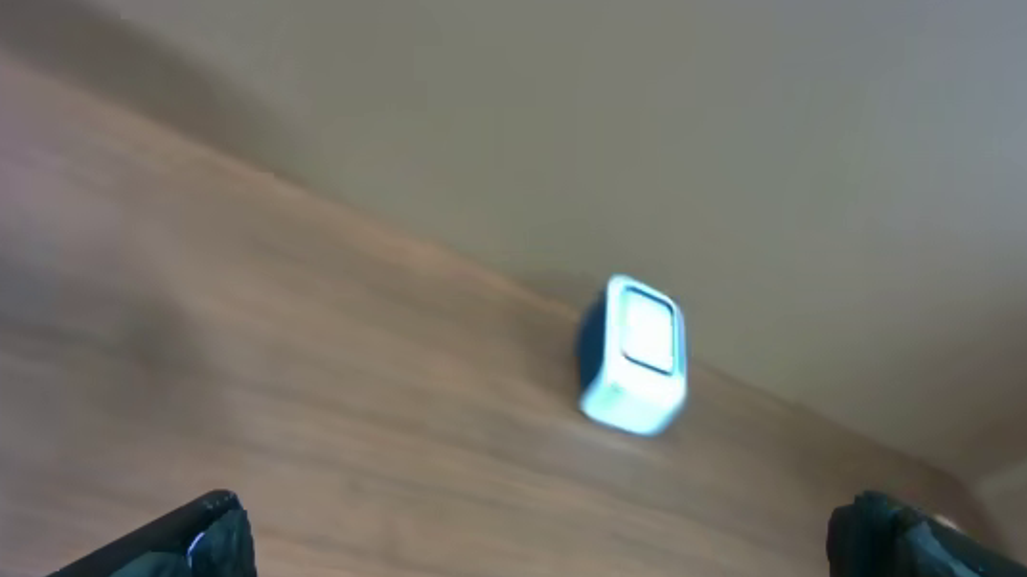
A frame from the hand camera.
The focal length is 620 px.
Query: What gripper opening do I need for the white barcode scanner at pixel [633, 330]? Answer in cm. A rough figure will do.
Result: Approx. 10cm.
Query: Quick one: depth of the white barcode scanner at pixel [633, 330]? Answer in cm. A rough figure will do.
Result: Approx. 58cm.
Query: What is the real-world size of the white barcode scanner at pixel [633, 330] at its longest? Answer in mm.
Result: Approx. 145mm.
